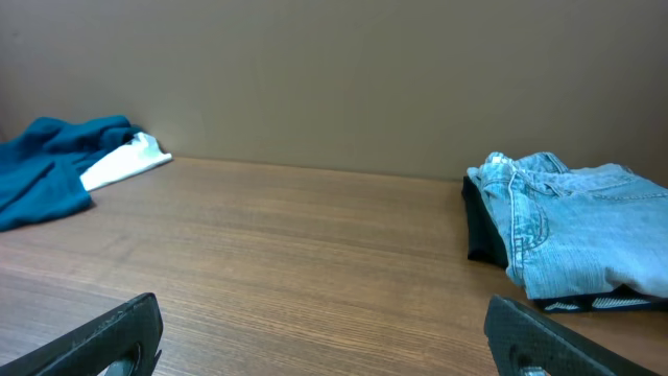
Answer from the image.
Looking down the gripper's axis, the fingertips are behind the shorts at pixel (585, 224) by 229 millimetres.
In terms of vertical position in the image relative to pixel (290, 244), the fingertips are further down.
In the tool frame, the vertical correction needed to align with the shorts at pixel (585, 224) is 108 millimetres down.
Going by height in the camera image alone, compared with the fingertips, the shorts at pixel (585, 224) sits higher.
